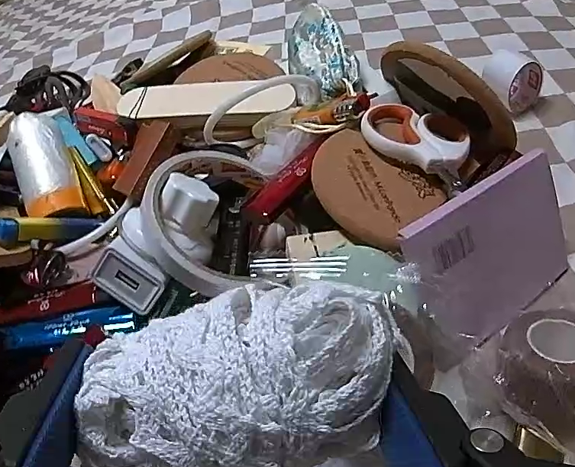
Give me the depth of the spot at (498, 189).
Measured from the camera, the spot at (498, 189) is 190mm away.

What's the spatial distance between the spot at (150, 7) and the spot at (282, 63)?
The actual distance between the spot at (150, 7) and the spot at (282, 63) is close to 318mm.

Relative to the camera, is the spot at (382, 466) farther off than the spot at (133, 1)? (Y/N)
N

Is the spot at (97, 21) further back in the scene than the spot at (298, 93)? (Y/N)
Y

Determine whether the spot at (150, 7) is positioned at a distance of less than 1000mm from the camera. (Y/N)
Y

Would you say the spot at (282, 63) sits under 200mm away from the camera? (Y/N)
N

